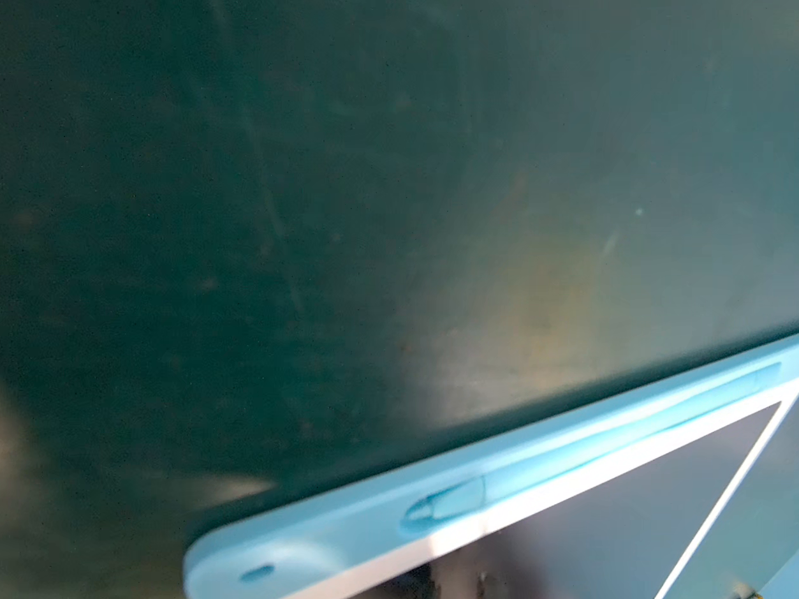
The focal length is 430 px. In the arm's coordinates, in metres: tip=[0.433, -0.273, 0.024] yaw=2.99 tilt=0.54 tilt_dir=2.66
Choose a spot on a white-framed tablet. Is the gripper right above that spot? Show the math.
White-framed tablet: pixel (597, 492)
Spot straight below the gripper: (461, 565)
Error right in the picture: about 0.041 m
Error up in the picture: about -0.003 m
Picture right, in the arm's axes = (cos(yaw), sin(yaw)) = (cos(2.99), sin(2.99)) = (-0.989, 0.151)
Picture up, in the arm's axes = (-sin(yaw), cos(yaw)) = (-0.151, -0.989)
Move = error right * picture right + error up * picture up = 0.041 * (-0.989, 0.151) + (-0.003) * (-0.151, -0.989) = (-0.040, 0.009) m
Target = tip + move = (0.433, -0.273) + (-0.040, 0.009) = (0.393, -0.264) m
Length of the move = sqrt((-0.040)^2 + 0.009^2) = 0.041 m
Lined up (within 0.02 m)? 0.041 >= 0.02, so no
